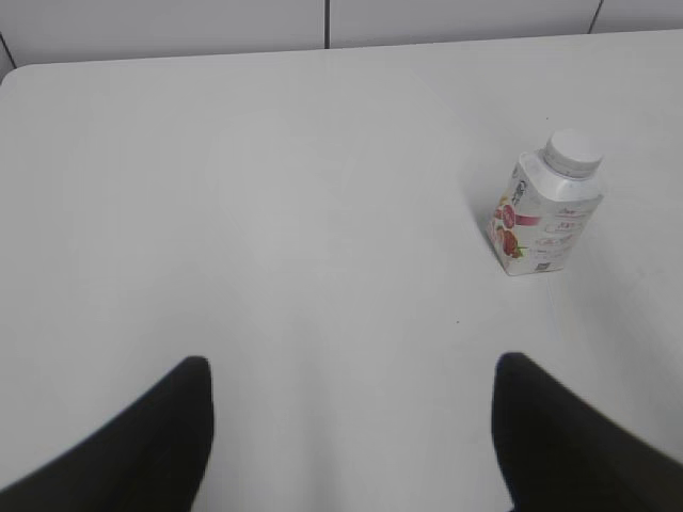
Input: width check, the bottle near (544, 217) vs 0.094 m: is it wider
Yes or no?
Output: no
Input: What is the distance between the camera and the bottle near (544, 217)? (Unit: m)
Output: Roughly 0.275 m from the viewpoint.
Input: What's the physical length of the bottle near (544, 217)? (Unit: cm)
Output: Roughly 8.7 cm.
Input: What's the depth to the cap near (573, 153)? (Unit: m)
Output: About 0.264 m.
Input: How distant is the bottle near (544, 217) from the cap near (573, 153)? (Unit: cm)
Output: They're about 3.5 cm apart.
